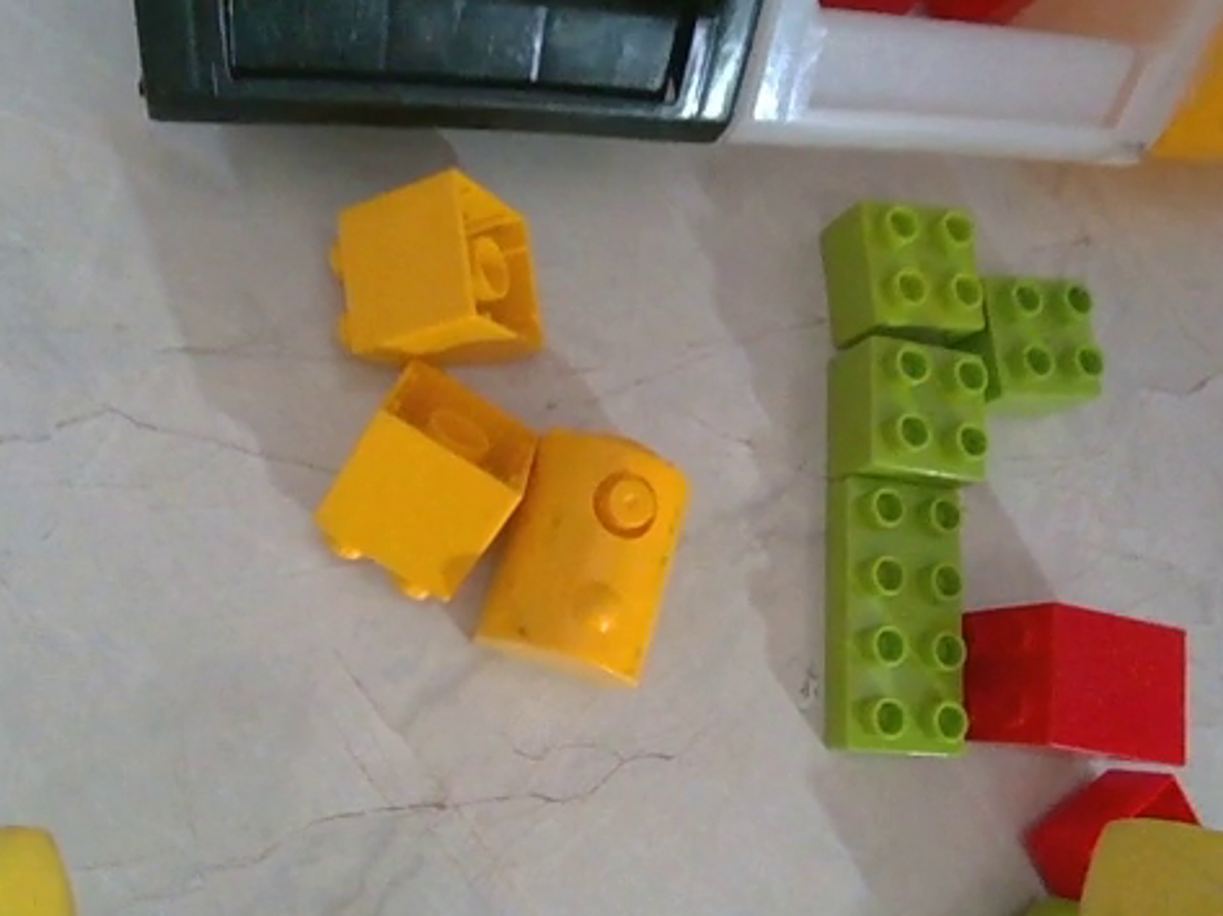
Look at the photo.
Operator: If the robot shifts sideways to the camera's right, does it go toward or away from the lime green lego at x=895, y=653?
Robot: toward
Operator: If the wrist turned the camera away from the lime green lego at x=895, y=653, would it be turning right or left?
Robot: left
